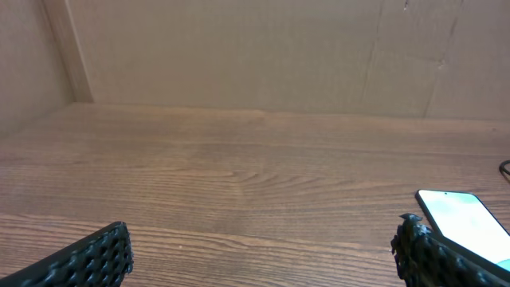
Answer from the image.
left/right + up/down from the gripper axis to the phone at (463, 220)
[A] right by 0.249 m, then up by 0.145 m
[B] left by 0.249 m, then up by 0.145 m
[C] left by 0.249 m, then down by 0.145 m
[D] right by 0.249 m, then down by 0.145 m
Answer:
D
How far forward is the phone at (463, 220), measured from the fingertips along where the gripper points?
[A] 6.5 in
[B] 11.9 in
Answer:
A
